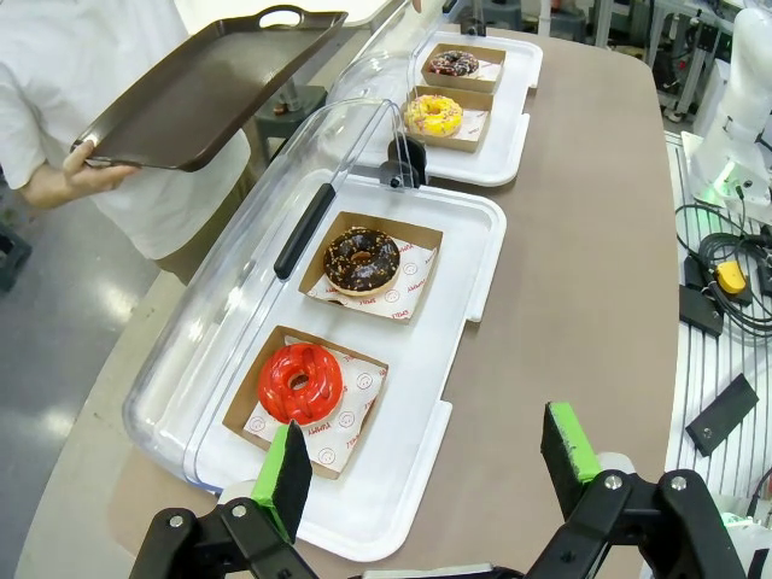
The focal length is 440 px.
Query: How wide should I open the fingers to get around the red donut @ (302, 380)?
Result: About 9.1 cm
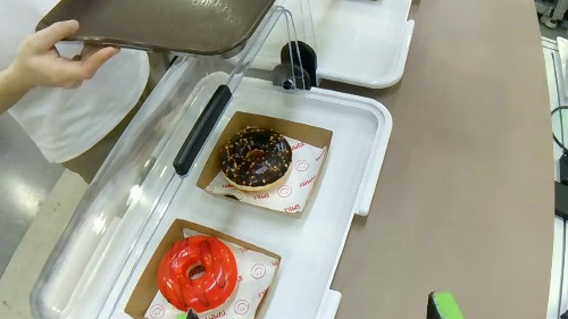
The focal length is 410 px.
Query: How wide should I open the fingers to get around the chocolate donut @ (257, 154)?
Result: About 9.1 cm
